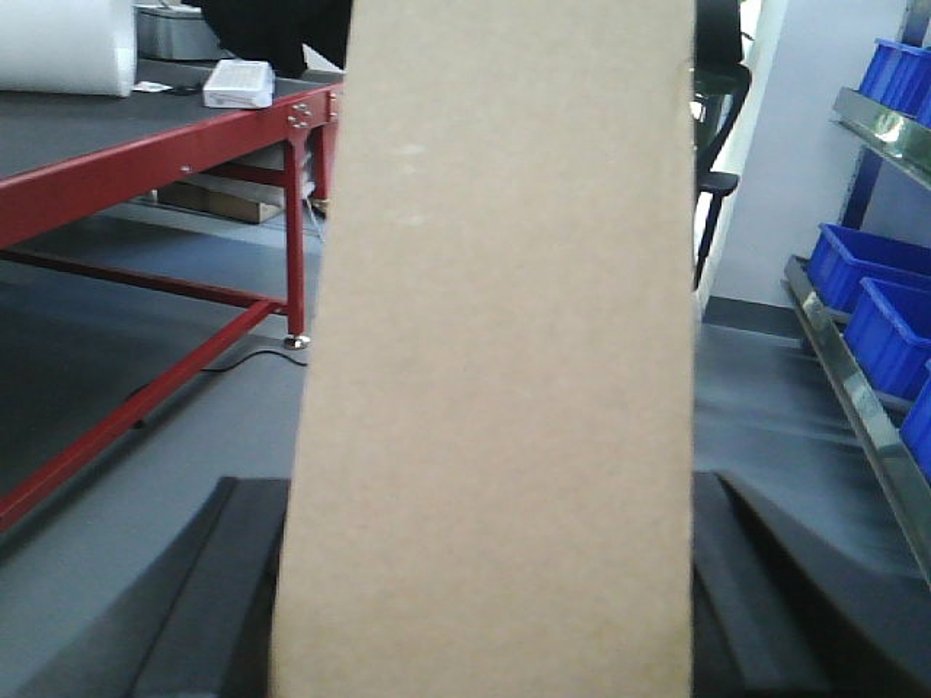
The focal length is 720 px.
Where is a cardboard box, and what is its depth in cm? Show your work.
Location: (496, 362)
Endpoints: (313, 348), (693, 350)
Span in the image = √((693 − 313)² + (350 − 348)²) = 380 px
Real span ≈ 4.3 cm
Depth = focal length × real span / span in the image = 720 × 4.3 / 380 = 8.1 cm
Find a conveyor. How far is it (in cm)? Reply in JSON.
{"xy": [101, 122], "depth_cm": 152.7}
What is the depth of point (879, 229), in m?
2.371
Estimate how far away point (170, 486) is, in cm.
166.9
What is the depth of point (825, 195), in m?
2.367
